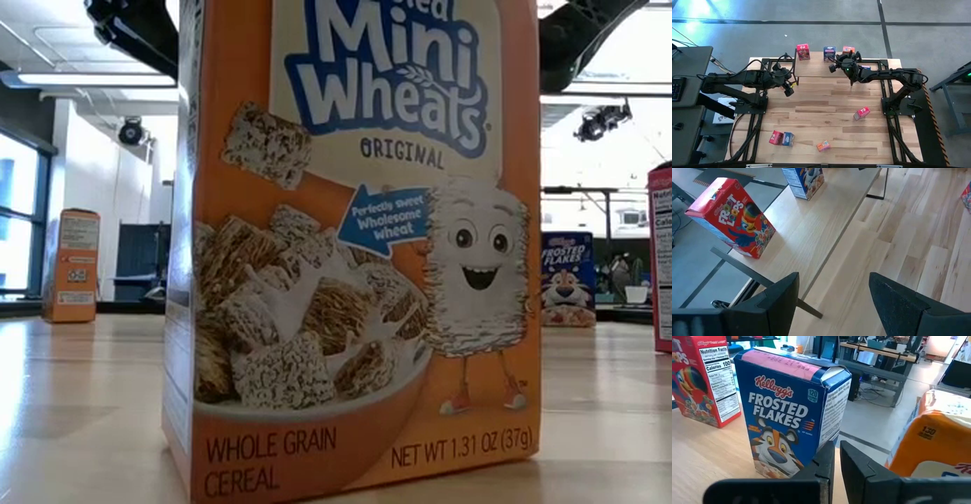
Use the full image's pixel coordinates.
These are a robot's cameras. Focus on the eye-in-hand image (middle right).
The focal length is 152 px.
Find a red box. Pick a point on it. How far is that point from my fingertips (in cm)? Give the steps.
Where the fingertips would meet: at (836, 279), depth ~ 11.0 cm
Red box: at (733, 217), depth ~ 22.2 cm
Ahead = object depth - fingertip depth = 22.2 - 11.0 = 11.2 cm
Right of the fingertips ~ -14.2 cm
Down from the fingertips ~ -7.2 cm
Total distance = sqrt(ahead**2 + right**2 + down**2) = sqrt(11.2**2 + (-14.2)**2 + (-7.2)**2) = 19.5 cm
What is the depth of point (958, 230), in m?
0.374
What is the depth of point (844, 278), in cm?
38.3
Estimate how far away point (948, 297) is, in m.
0.310
